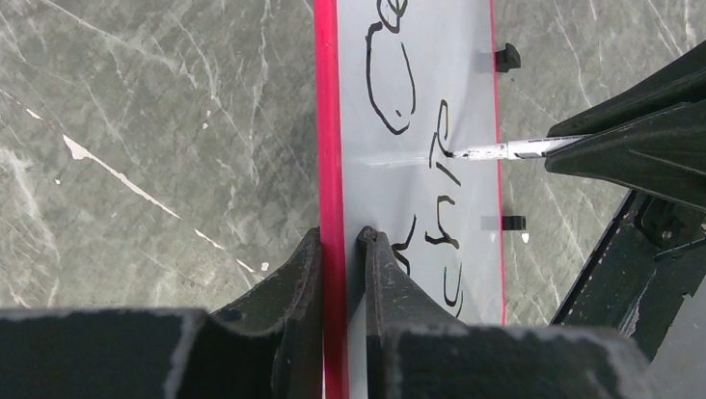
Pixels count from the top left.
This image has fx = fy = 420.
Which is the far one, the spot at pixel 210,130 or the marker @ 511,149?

the spot at pixel 210,130

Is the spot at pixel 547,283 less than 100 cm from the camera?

yes

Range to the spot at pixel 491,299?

30.9 cm

